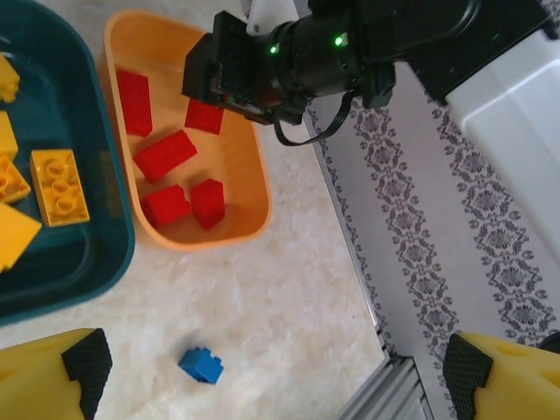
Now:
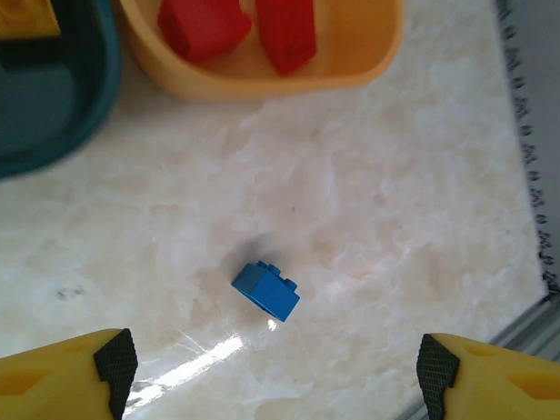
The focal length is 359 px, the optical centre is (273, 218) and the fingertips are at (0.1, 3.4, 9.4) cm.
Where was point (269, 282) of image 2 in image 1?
[205, 358]
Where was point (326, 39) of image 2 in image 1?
[230, 207]
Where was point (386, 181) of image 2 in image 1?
[272, 289]
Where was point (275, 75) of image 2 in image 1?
[201, 231]
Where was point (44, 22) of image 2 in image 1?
[81, 214]
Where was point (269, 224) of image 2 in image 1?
[200, 322]
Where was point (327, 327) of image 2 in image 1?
[241, 393]
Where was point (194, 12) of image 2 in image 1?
[160, 203]
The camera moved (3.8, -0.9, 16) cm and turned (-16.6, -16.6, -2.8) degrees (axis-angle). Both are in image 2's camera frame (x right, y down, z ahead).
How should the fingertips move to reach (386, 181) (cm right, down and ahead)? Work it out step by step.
Same point in image 1: (272, 289)
Lens distortion: small
With the camera's turn undone = (272, 289) rotated by (16.6, 16.6, 2.8) degrees = (378, 187)
Disparity in x = 378 - 386 = -8 px, too small to triangulate
Depth ≈ 29.9 cm
Right of the camera = (x - centre x) · depth / focal length = (386 - 273) · 29.9 / 359 = 9.4 cm
Down from the camera = (y - centre y) · depth / focal length = (181 - 218) · 29.9 / 359 = -3.1 cm
Offset = (right, down, depth) - fingertips = (9.4, -3.1, 29.9) - (0.1, 3.4, 9.4) = (9.3, -6.5, 20.5) cm
Would closing now pinch that exact spot? no
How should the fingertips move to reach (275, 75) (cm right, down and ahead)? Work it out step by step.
Same point in image 1: (201, 231)
Lens distortion: small
With the camera's turn undone = (201, 231) rotated by (16.6, 16.6, 2.8) degrees = (308, 124)
Disparity in y = 124 - 75 = 49 px
Pixels from centre = 124 - 218 = -94 px
Depth = (focal length · move down - pixels from centre · move ahead) / disparity = (359 · (-0.9) - (-94) · 16) / 49 = (-323.1 - (-1504)) / 49 = 1180.9 / 49 = 24.1 cm
Right of the camera = (x - centre x) · depth / focal length = (275 - 273) · 24.1 / 359 = 0.1 cm
Down from the camera = (y - centre y) · depth / focal length = (75 - 218) · 24.1 / 359 = -9.6 cm
Offset = (right, down, depth) - fingertips = (0.1, -9.6, 24.1) - (0.1, 3.4, 9.4) = (0.0, -13.0, 14.7) cm
Would closing now pinch that exact spot? no
